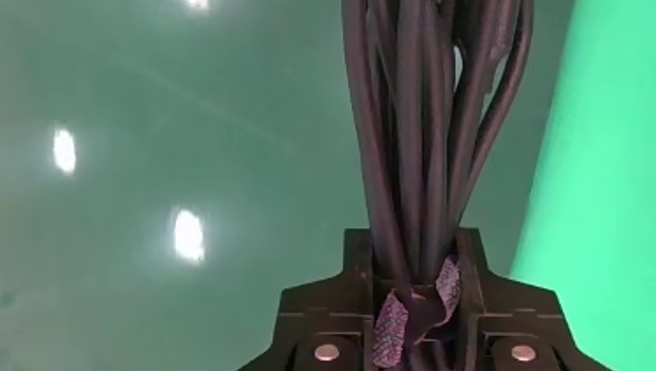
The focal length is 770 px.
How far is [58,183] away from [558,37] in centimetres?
64.7

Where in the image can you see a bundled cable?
(431, 55)

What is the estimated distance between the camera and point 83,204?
2.858 ft

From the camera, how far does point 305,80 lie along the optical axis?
0.571 meters

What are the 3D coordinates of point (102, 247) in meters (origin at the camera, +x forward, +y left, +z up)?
(0.865, 0.250, -0.070)

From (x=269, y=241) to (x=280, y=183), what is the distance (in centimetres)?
5.9

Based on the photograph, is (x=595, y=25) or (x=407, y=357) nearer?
(x=407, y=357)

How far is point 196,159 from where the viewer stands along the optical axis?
69.6 cm

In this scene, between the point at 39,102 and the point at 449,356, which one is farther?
the point at 39,102

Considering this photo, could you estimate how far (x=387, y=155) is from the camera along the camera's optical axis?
0.149 meters

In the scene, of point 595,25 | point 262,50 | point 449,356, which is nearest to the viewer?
point 449,356

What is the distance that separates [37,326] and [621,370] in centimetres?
84.9

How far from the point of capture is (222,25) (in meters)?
0.620

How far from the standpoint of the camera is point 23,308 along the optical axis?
108.1 centimetres

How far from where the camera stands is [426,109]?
0.143 m

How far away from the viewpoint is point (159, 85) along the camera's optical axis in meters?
0.702

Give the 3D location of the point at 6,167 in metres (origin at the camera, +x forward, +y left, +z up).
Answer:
(0.988, 0.403, 0.021)

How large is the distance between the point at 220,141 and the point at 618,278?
0.355m
